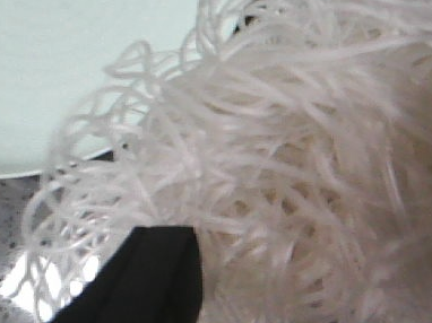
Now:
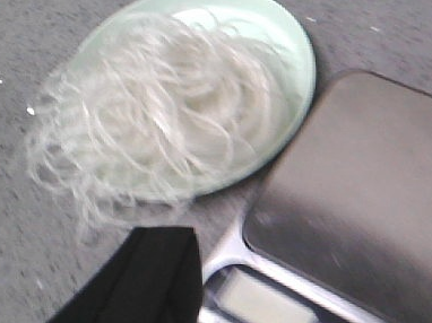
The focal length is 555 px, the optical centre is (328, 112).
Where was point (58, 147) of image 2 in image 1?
out of view
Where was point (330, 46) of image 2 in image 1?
out of view
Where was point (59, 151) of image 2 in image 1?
out of view
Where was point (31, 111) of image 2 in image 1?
out of view
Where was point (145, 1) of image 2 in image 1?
out of view
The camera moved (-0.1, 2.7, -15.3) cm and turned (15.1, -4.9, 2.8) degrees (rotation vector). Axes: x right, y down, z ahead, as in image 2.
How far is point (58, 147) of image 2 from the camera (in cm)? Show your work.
In image 1: out of view, so can't triangulate
Depth: about 41.2 cm
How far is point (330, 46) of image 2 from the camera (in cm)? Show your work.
In image 1: out of view, so can't triangulate
Depth: about 43.9 cm
